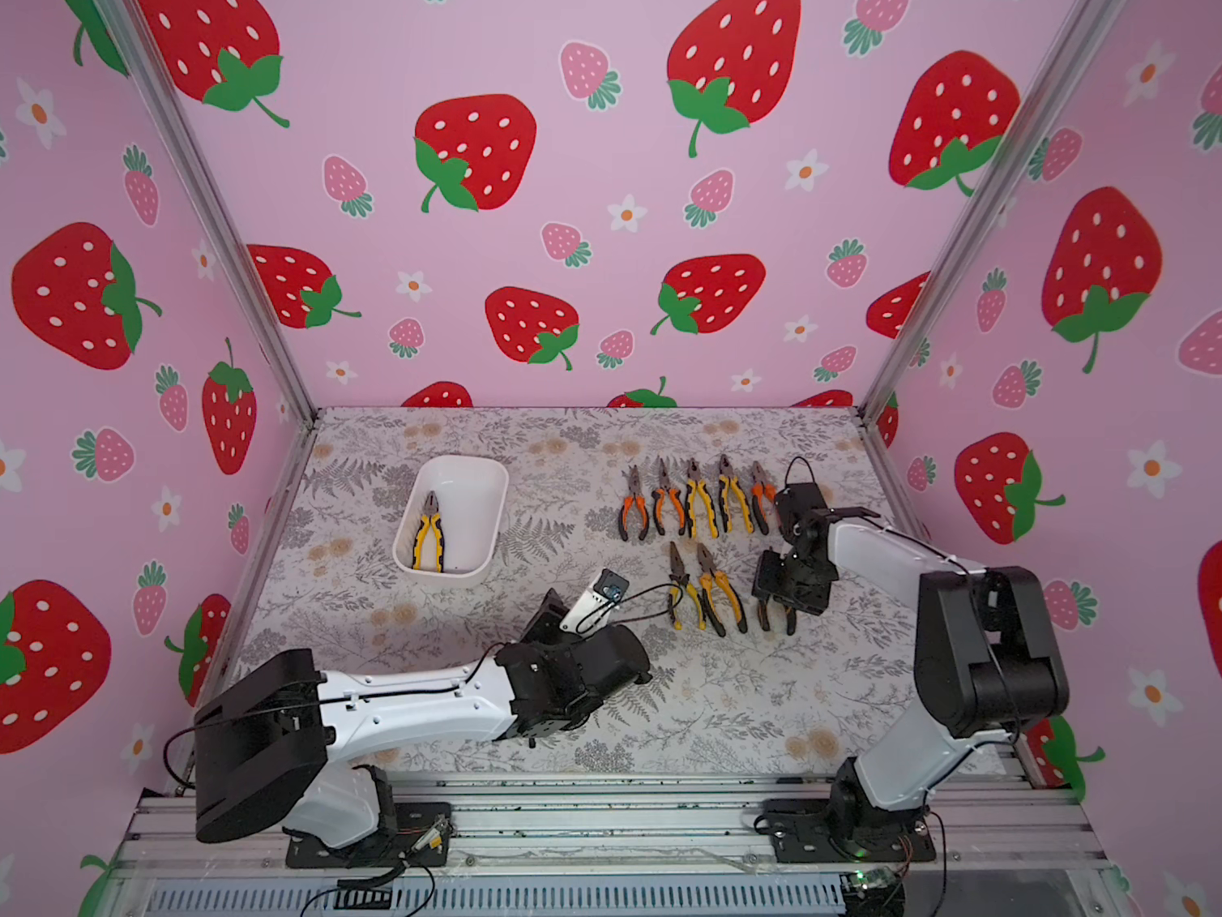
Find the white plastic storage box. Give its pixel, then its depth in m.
(471, 491), 1.091 m
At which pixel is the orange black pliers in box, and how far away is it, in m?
(657, 496), 1.088 m
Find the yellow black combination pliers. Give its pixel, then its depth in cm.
(431, 518), 104.8 cm
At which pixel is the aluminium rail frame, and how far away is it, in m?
(582, 848), 0.746 m
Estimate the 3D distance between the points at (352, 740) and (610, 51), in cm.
86.5
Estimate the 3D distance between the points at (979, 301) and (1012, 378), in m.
0.156
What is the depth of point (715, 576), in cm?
97.8
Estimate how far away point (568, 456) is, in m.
1.165
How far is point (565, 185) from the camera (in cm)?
92.7
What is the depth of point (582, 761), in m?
0.812
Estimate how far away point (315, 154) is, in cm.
87.8
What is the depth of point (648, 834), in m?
0.766
